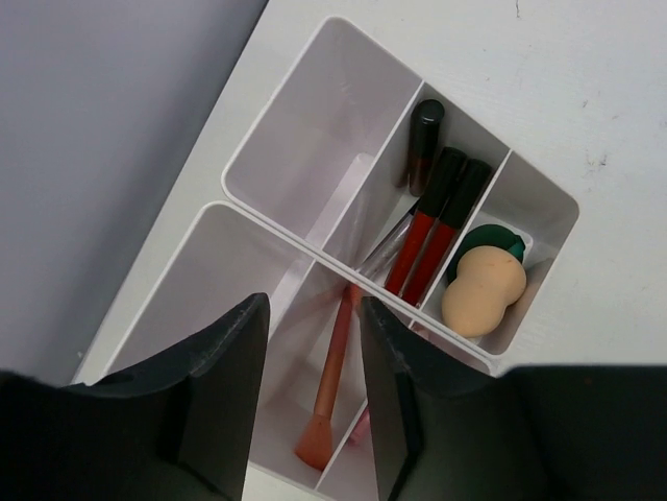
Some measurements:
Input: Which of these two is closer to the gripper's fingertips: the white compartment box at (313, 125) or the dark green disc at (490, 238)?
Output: white compartment box
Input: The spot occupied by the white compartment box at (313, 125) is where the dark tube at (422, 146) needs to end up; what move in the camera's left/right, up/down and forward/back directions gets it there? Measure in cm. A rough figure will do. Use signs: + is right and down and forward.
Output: (-6, -1, 0)
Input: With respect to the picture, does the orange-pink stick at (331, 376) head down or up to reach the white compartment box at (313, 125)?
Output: up
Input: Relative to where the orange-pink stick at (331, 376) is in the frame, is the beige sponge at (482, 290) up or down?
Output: up
